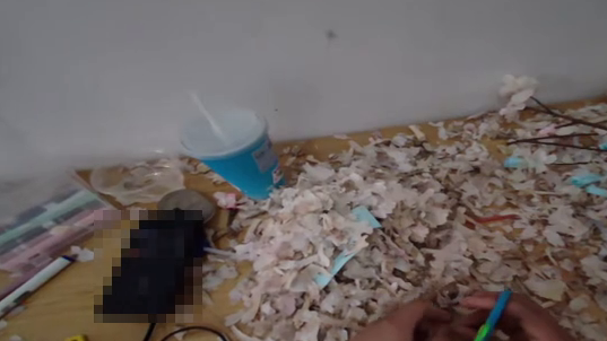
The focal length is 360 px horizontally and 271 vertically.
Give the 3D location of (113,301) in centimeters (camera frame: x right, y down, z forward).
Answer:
(-20.4, 18.9, 40.1)

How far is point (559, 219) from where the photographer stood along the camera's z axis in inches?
15.04

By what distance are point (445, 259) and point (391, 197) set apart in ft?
0.369

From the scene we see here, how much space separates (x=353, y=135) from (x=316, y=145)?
63mm

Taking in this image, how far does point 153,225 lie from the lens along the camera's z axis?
47.6 centimetres

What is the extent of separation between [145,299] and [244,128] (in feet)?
0.867

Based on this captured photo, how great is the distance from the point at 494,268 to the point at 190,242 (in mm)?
363

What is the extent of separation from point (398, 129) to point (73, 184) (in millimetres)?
486

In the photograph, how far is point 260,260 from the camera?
400 millimetres

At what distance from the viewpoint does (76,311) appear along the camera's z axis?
1.432ft

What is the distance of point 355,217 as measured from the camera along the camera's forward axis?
1.222 feet

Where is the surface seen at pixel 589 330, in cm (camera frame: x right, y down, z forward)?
(27.5, 20.2, 28.5)

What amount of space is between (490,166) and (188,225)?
405 mm

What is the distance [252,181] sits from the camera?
452 millimetres

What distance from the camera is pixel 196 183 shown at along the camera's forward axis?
55.7cm

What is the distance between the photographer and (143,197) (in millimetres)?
535

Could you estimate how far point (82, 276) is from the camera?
1.558 feet

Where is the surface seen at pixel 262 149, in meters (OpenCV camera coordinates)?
(-0.043, -0.028, 0.414)
